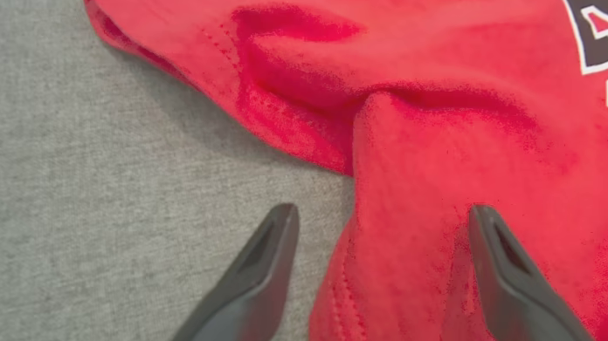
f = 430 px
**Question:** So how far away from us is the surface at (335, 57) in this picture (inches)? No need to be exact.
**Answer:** It's about 5 inches away.

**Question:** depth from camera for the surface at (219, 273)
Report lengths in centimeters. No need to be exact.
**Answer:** I'd say 12 centimeters.

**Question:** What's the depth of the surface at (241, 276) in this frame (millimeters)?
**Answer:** I'd say 84 millimeters.

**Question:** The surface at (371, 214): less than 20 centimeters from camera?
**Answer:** yes

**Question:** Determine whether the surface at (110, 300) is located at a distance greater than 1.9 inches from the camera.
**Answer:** yes

